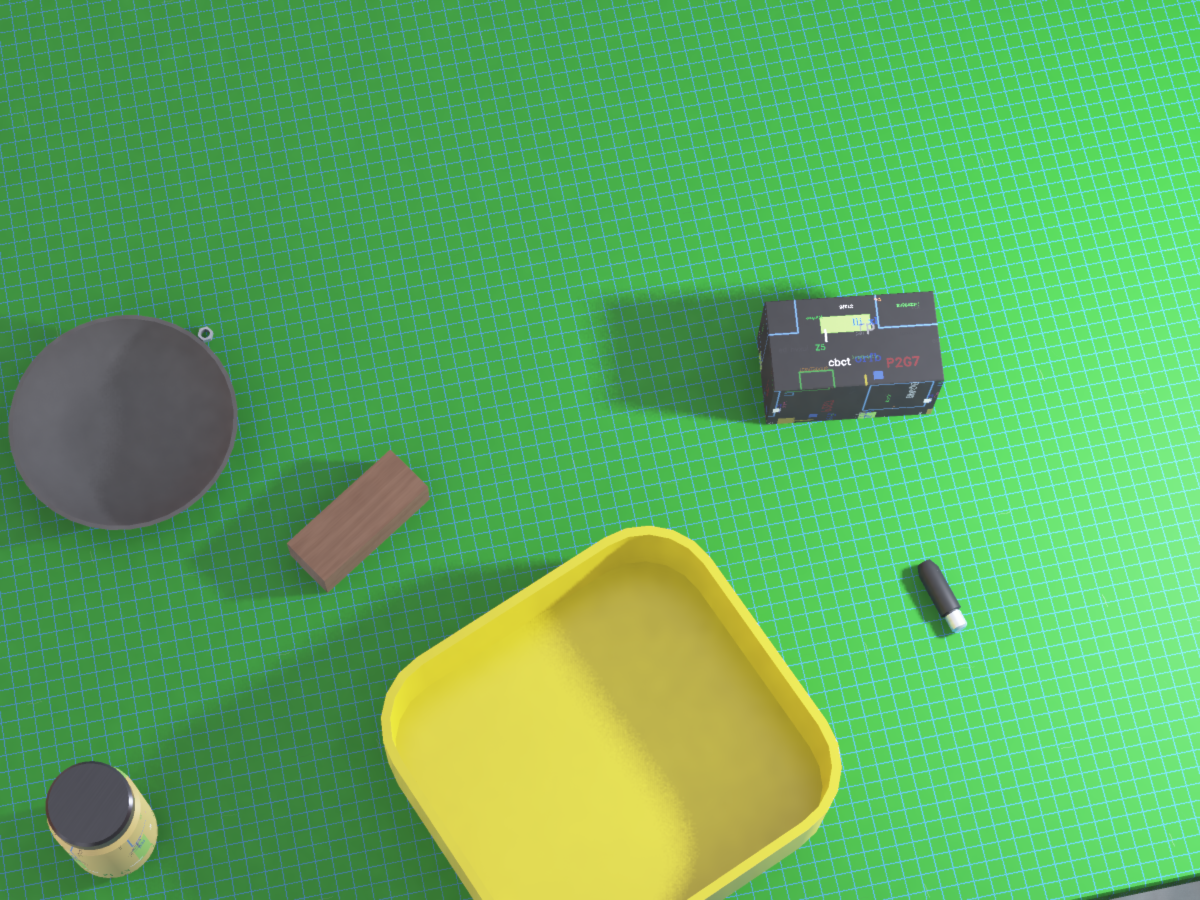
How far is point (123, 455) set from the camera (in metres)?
1.88

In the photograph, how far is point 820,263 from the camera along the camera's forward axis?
6.379 ft

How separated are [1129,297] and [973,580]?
24.8 centimetres

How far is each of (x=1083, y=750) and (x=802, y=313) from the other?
35.7cm

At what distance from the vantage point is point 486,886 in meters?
1.79

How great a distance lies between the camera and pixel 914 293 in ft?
6.11

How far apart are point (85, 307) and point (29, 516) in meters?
0.16

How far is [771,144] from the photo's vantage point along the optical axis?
1.98 metres

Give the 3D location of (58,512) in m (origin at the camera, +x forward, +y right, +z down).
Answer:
(1.832, -0.371, 0.043)

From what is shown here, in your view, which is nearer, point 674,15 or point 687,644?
point 687,644

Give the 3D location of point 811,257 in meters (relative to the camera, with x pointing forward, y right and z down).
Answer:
(1.946, 0.154, -0.140)

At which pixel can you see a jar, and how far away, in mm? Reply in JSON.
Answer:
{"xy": [101, 819], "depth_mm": 1694}

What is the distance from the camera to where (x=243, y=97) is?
197.8 centimetres

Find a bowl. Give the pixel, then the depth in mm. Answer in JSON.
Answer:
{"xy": [123, 422], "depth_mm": 1889}

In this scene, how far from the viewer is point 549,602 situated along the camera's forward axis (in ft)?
6.03

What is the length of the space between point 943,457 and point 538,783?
1.218 feet

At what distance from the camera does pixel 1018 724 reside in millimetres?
1836

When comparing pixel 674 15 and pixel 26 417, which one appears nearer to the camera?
pixel 26 417
